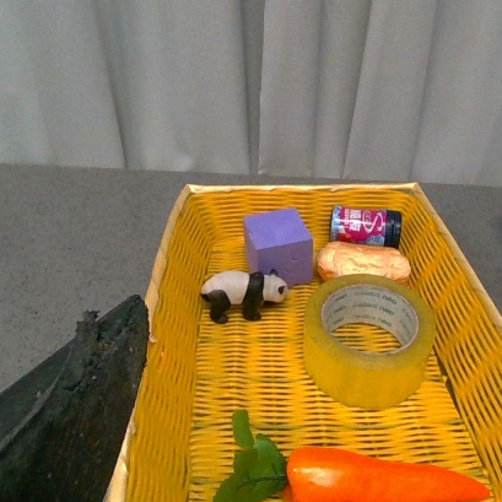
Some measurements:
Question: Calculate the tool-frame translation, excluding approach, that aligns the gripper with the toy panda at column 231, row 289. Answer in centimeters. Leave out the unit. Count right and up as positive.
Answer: (-7.6, -21.1)

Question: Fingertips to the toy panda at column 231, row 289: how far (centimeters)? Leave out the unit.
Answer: 36.1

